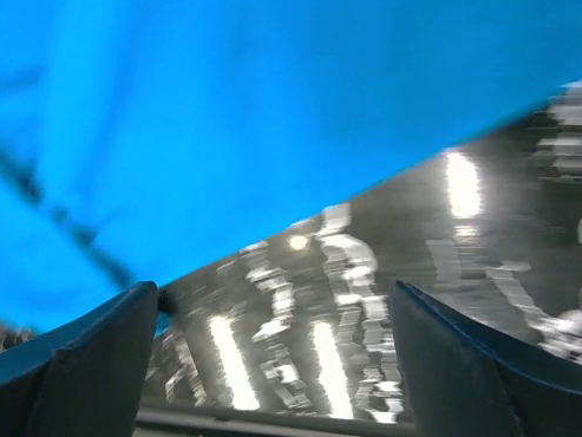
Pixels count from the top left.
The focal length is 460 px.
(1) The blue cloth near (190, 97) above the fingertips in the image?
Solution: Yes.
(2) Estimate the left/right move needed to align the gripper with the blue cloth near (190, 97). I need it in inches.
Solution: From here, 1.6 in left.
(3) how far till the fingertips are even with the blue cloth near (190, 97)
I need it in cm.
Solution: Roughly 11.1 cm ahead of the tips.
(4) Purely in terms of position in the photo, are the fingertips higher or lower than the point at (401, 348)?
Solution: The fingertips are higher in the photo.
